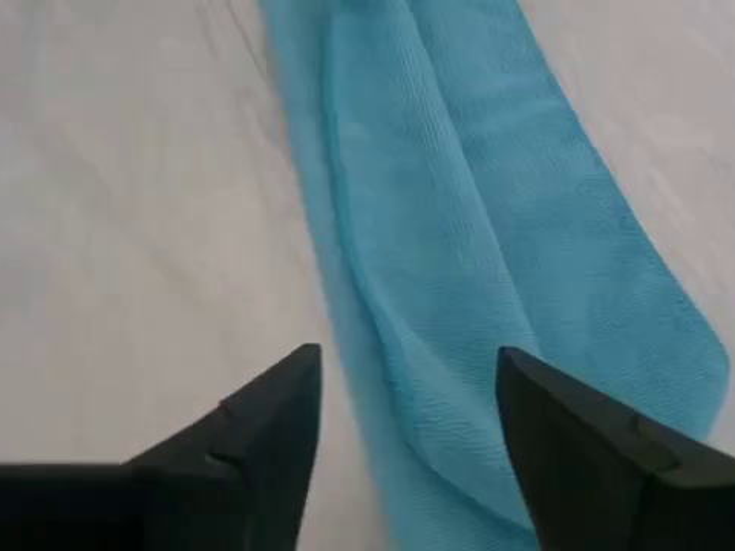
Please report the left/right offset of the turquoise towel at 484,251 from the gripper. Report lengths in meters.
right: 0.042 meters
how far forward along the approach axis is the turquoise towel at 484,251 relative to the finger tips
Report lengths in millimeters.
~115 millimeters
